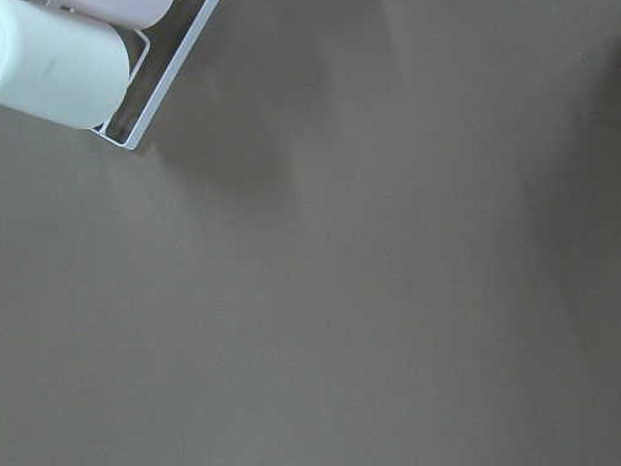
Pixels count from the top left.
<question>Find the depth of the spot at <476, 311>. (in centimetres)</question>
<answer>40.8 cm or so.</answer>
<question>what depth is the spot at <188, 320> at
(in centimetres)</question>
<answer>I'd say 45.9 cm.</answer>
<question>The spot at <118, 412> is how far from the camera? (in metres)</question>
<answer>0.467 m, roughly.</answer>
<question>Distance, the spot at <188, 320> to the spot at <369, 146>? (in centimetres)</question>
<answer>It comes to 19.6 cm.</answer>
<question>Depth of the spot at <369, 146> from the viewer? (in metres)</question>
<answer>Estimated at 0.435 m.</answer>
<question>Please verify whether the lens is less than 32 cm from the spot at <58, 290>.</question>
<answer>no</answer>
